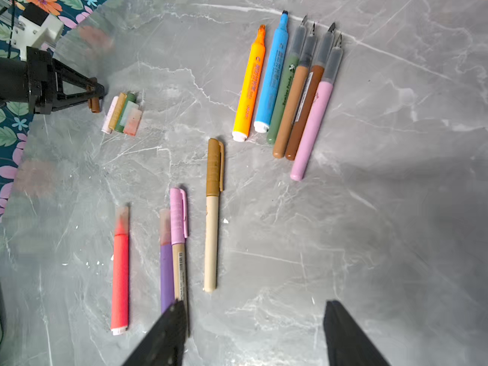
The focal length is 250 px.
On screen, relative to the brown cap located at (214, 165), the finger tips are lower.
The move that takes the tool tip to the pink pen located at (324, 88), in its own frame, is 0.062m to the right, 0.049m up and 0.153m forward.
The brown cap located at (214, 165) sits 0.171m from the gripper's fingertips.
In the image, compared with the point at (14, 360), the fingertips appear higher.
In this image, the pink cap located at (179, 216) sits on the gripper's left.
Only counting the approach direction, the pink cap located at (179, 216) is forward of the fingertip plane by 0.152m.
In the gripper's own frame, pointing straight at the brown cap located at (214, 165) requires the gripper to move down.
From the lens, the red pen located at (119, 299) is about 0.275m away.
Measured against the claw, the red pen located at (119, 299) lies left.
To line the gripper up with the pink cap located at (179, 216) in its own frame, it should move 0.072m to the left and 0.072m down.
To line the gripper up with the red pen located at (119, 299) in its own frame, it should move 0.142m to the left and 0.156m down.
